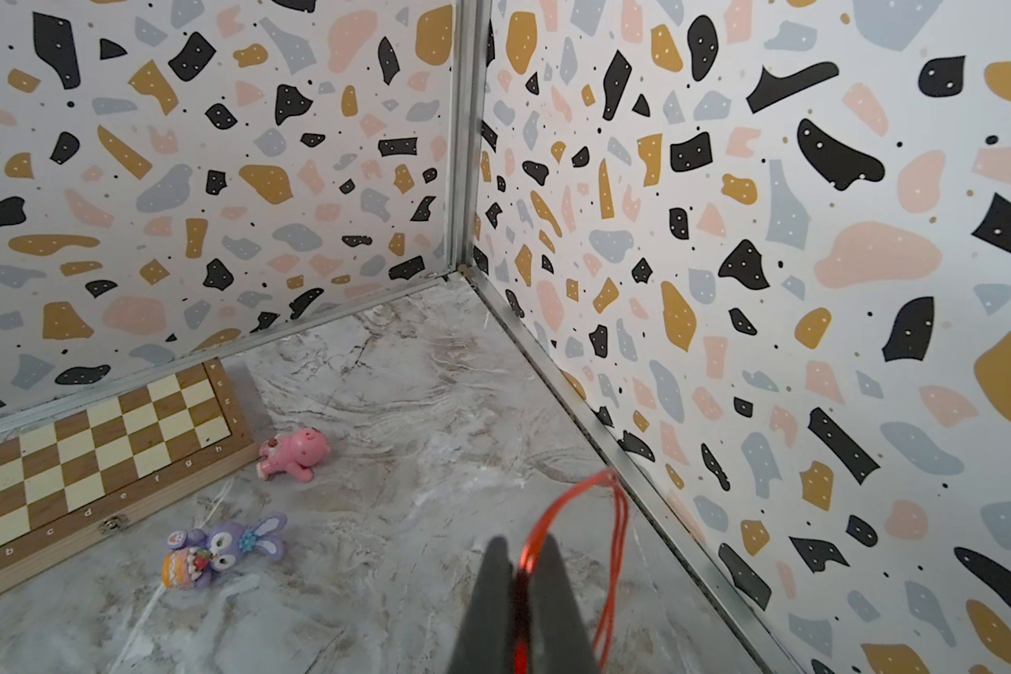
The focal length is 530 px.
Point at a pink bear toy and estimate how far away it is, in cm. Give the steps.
Pixel: (290, 454)
Endpoints: (260, 453), (326, 456)
Apparent span = √((326 - 260)² + (456 - 453)²) = 66 px
Physical span ≈ 6.3 cm
Distance from the camera = focal length · physical span / apparent span = 530 · 6.3 / 66 = 50.6 cm
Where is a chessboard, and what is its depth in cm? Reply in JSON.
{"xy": [24, 503], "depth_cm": 44.7}
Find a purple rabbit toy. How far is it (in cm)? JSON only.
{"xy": [201, 555], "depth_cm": 43.2}
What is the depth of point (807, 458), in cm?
42.0
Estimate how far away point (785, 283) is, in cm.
39.9
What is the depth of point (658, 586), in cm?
49.0
